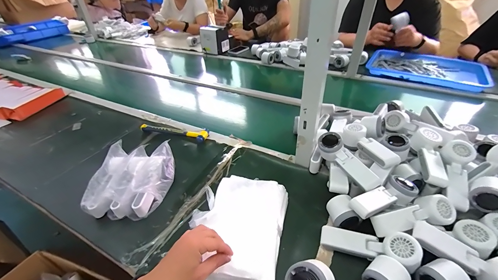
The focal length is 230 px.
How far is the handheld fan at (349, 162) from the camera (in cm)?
54.2
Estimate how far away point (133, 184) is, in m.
0.549
